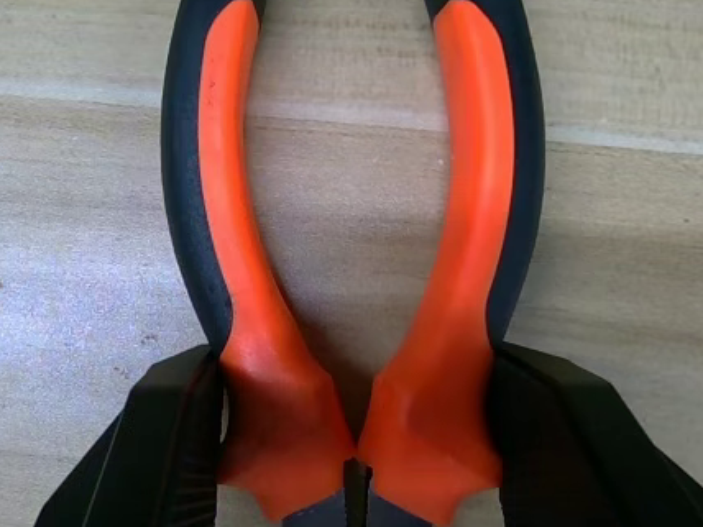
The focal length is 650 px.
Query: How far does point [110, 299] lie from the point of view of this shot? (Unit: centimetres) Just the number.
Result: 10.7
Query: Give a pixel on the orange-and-black pliers, and its distance along the optical axis in centimetres. If it isn't there, say unknown.
Result: [234, 238], 9.5 cm
Query: I want to know how far point [61, 158] is from the camera. (Unit: centimetres) Just the number.
Result: 11.0
